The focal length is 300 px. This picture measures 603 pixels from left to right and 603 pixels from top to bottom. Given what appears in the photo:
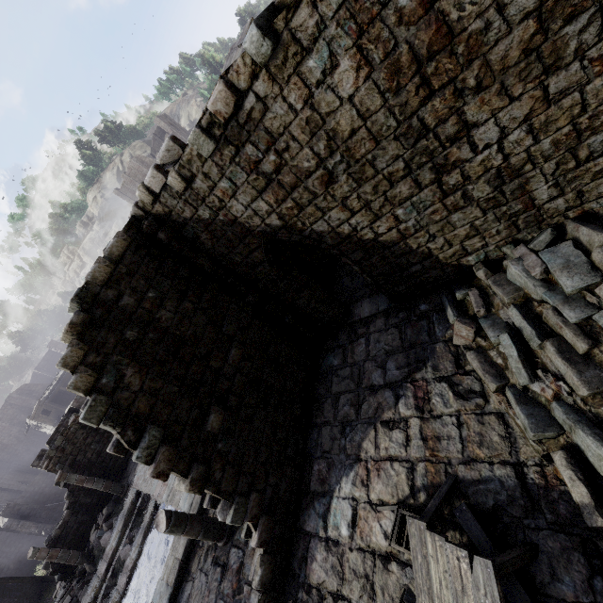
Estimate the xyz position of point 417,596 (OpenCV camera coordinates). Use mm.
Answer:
(1783, 4527, 4621)

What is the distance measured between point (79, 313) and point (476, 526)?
819 centimetres

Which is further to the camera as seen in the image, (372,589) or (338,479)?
(338,479)

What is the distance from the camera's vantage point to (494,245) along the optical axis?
6398mm

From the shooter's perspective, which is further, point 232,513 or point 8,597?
point 8,597

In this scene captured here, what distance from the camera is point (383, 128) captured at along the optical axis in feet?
16.0

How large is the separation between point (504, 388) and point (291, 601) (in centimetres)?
643

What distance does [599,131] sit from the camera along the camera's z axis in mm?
4391

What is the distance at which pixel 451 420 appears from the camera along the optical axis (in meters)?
6.04

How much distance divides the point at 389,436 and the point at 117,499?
20.3 m

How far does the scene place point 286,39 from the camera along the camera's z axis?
4246mm

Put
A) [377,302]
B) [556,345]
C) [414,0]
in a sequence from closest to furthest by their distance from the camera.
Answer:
[414,0] < [556,345] < [377,302]

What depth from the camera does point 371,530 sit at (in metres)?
6.18

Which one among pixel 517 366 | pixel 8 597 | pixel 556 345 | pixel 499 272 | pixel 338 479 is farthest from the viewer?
pixel 8 597

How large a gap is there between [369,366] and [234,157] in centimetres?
616

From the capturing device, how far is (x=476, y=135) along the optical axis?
4.72m

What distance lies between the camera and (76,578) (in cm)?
1703

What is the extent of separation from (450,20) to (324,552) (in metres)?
9.66

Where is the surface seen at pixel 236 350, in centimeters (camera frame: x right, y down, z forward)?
(-181, 134, 831)

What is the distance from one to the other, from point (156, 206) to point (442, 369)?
773cm

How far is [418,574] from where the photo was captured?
4664mm

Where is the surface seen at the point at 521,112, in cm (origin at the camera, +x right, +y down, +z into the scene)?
(319, -274, 438)
